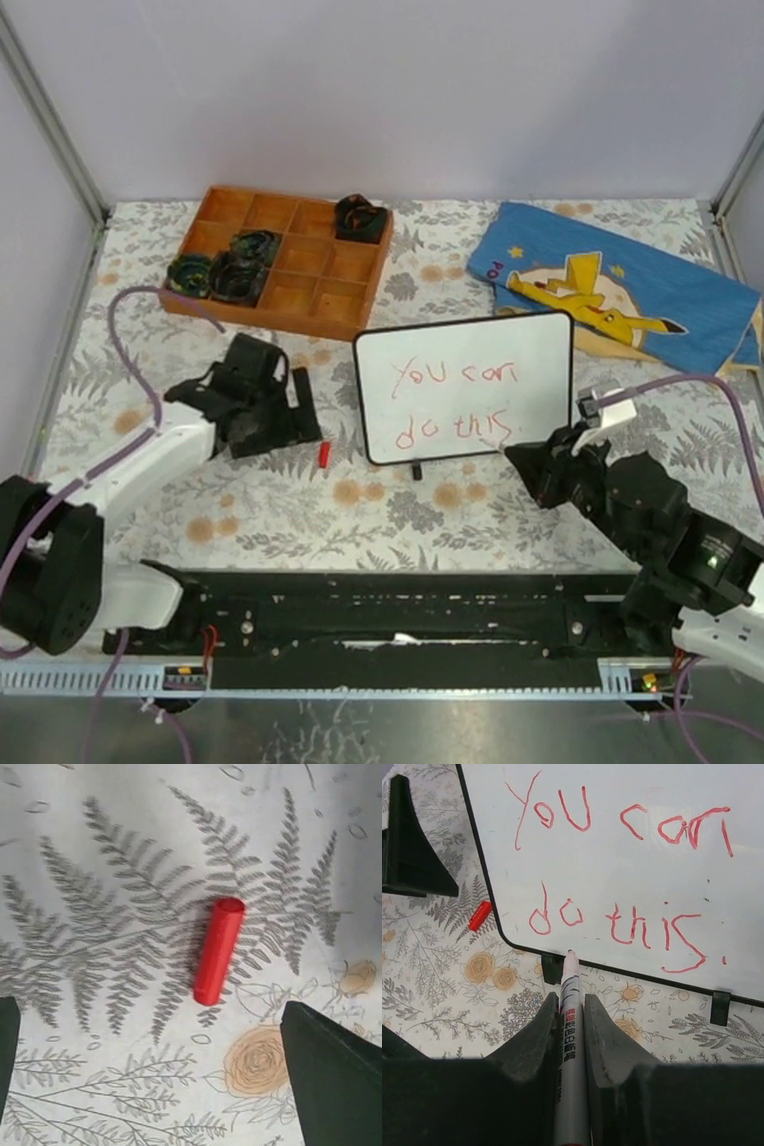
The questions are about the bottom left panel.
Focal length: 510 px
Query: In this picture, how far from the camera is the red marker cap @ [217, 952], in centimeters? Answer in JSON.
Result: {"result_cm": 18.9}
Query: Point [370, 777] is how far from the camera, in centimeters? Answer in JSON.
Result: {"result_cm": 19.2}
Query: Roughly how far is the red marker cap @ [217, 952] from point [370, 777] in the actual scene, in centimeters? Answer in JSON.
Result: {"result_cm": 8.8}
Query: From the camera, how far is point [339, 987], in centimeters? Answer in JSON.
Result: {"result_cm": 23.1}
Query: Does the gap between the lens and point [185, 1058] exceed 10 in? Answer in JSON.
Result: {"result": false}
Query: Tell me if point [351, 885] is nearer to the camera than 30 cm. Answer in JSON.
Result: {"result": true}
